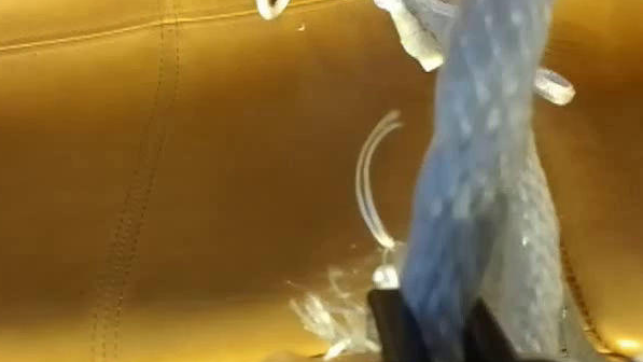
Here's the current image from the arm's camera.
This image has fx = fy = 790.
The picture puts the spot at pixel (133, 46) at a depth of 555 mm.
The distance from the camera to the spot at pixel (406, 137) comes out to 430 mm.
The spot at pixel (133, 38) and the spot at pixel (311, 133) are 173 mm apart.
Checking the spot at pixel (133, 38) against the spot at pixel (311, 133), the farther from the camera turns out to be the spot at pixel (133, 38).
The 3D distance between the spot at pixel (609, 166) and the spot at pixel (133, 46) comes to 322 mm.
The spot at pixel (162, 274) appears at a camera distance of 417 mm.
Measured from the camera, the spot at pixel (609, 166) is 421 mm away.
